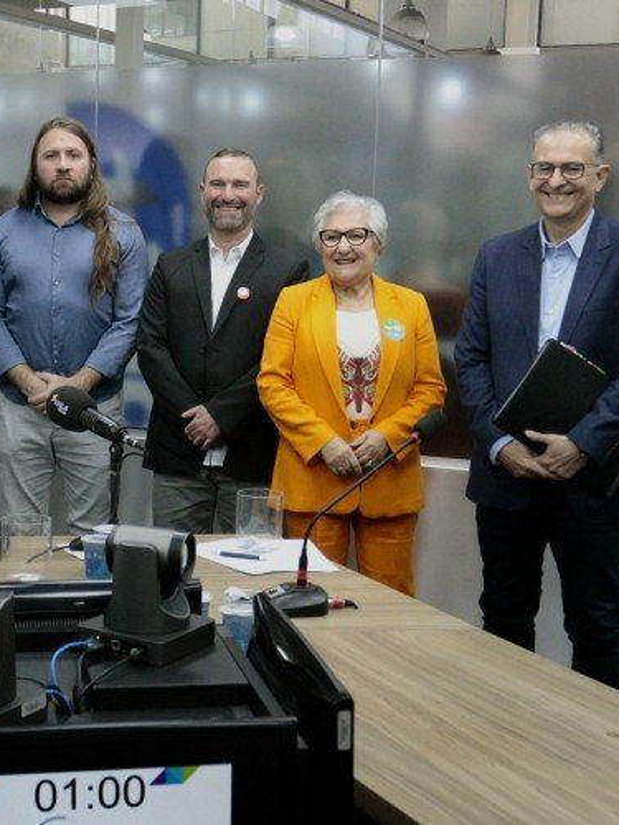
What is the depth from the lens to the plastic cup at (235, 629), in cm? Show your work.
Edges: (240, 601), (242, 651)
True span across the view ≈ 8.6 cm
Span in the image = √((242 - 240)² + (651 - 601)²) = 50 px
Focal length ≈ 1130 px
Distance = focal length × true span / span in the image = 1130 × 8.6 / 50 = 194.4 cm
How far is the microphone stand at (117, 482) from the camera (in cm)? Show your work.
Edges: (117, 442), (114, 523)
True span across the view ≈ 16.1 cm
Span in the image = √((117 - 114)² + (523 - 442)²) = 81 px
Distance = focal length × true span / span in the image = 1130 × 16.1 / 81 = 224.6 cm
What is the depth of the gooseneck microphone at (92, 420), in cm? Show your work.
Edges: (48, 397), (144, 445)
True span across the view ≈ 22.1 cm
Span in the image = √((144 - 48)² + (445 - 397)²) = 107 px
Distance = focal length × true span / span in the image = 1130 × 22.1 / 107 = 233.4 cm
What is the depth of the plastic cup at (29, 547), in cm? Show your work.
Edges: (26, 514), (26, 580)
True span across the view ≈ 14.9 cm
Span in the image = 580 - 514 = 66 px
Distance = focal length × true span / span in the image = 1130 × 14.9 / 66 = 255.1 cm
